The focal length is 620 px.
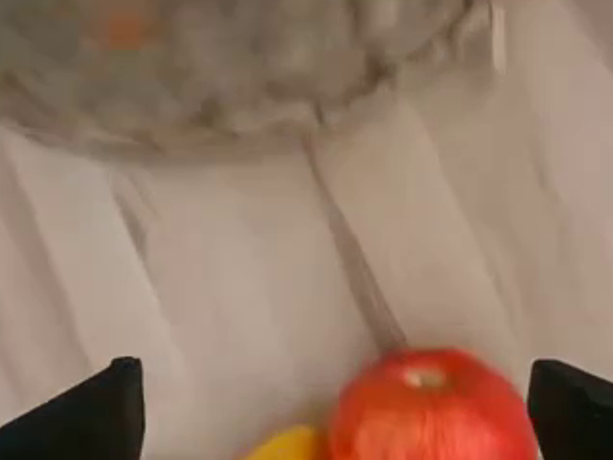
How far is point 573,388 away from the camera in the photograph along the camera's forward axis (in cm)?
9.4

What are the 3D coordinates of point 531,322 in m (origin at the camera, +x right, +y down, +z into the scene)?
(0.093, 0.039, 0.257)

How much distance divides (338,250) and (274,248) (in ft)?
0.093

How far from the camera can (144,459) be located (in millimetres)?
286

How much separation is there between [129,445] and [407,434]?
127 mm

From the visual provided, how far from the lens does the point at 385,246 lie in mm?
268

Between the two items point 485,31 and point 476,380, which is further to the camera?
point 485,31

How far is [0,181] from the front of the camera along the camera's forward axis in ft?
0.985

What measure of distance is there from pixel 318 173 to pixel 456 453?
5.16 inches

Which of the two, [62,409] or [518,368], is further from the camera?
[518,368]

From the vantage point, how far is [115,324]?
0.949 feet

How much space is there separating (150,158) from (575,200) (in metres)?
0.184

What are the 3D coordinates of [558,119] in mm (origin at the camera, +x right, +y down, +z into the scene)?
(101, -44, 256)

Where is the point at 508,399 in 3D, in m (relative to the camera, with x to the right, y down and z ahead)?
(0.070, 0.059, 0.212)

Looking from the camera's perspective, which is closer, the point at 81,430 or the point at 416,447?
the point at 81,430

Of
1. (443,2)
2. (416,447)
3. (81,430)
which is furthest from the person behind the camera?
(443,2)

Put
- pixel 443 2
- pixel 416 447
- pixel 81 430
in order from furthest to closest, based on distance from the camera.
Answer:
pixel 443 2
pixel 416 447
pixel 81 430

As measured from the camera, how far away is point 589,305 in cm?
25.4

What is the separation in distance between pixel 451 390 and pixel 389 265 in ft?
0.231

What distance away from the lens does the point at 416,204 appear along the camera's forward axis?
0.266 m

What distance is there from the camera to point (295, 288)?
275mm

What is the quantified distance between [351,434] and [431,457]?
28 millimetres

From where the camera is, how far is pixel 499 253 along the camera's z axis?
0.260 meters
